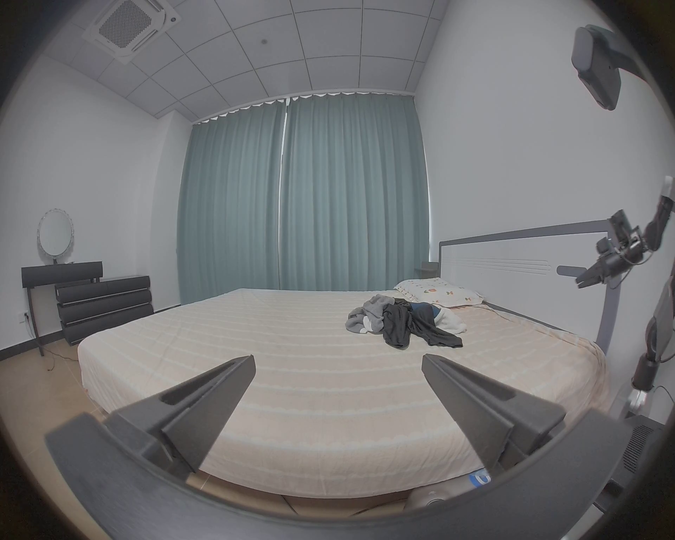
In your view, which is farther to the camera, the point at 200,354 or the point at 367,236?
the point at 367,236

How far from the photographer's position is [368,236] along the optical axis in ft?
6.352

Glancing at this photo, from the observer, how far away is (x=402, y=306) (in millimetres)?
784

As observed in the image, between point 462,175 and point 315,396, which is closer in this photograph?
point 315,396

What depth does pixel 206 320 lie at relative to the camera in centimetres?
78.2

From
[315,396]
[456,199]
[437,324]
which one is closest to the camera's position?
[315,396]

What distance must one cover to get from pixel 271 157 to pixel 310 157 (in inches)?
19.64

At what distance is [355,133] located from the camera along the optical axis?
6.084 feet

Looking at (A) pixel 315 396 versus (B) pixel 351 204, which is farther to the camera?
(B) pixel 351 204

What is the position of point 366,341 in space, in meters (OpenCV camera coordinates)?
(0.112, 0.267, 0.639)

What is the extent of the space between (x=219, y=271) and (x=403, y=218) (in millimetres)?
2303

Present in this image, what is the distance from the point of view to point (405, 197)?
1893mm

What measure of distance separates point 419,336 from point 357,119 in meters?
2.417

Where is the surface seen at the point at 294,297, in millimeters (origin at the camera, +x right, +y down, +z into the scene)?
(-327, 218, 1404)

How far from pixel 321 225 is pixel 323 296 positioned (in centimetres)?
84.7

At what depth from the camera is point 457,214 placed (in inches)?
51.23

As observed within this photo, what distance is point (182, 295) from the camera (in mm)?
2135

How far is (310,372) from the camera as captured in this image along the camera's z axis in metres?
0.455

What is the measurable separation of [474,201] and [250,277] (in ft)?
7.570

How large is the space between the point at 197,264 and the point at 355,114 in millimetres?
2825

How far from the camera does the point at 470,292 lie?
1.017m

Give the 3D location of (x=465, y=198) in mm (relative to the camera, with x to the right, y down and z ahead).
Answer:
(995, -546, 1163)

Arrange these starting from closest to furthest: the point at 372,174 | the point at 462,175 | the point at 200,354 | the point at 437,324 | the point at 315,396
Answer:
1. the point at 315,396
2. the point at 200,354
3. the point at 437,324
4. the point at 462,175
5. the point at 372,174
